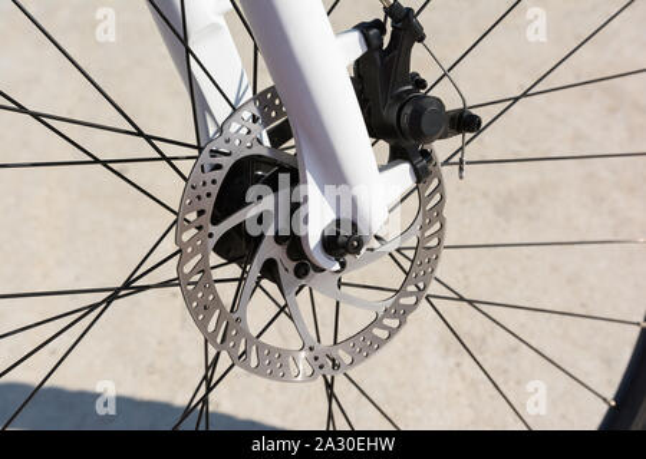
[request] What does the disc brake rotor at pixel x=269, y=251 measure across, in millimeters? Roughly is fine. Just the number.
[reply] 143
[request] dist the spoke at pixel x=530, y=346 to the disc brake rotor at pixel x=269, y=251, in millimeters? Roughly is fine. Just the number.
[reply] 233
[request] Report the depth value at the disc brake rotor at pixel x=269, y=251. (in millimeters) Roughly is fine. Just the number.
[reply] 693
